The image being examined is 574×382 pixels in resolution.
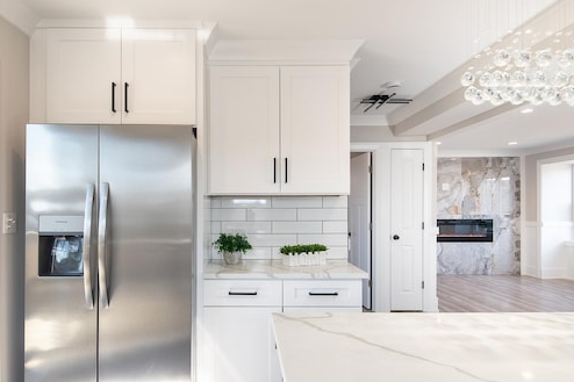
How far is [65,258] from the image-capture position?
1.91 m

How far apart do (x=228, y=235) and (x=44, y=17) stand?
6.23 feet

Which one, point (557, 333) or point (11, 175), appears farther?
point (11, 175)

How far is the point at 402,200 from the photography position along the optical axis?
16.1ft

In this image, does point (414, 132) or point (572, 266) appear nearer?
point (414, 132)

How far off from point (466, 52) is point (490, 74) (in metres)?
1.36

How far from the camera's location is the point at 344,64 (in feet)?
8.85

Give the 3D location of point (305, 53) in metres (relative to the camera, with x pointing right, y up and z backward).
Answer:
(0.12, 0.97, -2.64)

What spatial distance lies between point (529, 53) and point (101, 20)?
2307mm

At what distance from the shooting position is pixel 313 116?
2.66 meters

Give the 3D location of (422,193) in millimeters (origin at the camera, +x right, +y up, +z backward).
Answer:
(1746, -39, -4906)

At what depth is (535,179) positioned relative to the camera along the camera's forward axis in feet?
24.4

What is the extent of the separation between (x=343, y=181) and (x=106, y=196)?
5.23 ft

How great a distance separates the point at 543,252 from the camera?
287 inches

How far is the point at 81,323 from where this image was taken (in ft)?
6.18

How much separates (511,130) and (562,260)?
364cm

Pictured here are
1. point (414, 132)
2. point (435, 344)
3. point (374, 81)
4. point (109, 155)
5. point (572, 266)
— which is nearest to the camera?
point (435, 344)

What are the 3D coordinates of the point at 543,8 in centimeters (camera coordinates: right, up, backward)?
(145, 103, -225)

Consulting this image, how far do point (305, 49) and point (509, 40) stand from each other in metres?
1.38

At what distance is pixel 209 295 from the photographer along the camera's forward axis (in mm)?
2245

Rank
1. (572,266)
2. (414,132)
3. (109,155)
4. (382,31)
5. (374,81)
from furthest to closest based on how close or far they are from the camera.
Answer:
1. (572,266)
2. (414,132)
3. (374,81)
4. (382,31)
5. (109,155)

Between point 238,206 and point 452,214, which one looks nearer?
point 238,206

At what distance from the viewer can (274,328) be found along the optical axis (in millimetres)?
1213
